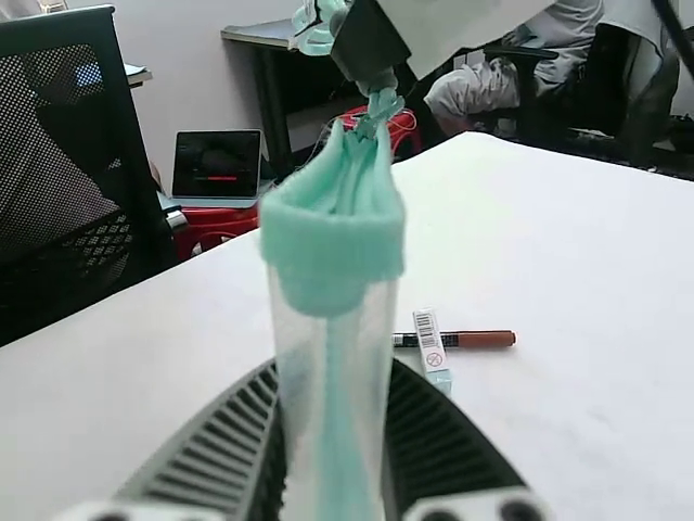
(1) Depth estimate for the surface at column 157, row 125, please. Use cm. A rough figure will do. Spell it out.
Solution: Two hundred twenty-four centimetres.
(2) depth of the surface at column 245, row 35
Use cm. A rough figure will do. Spell it out.
Solution: Two hundred eighteen centimetres.
(3) Distance of the surface at column 410, row 484 from the lens in cm? A rough figure will do. Spell it out.
Solution: Nine centimetres.
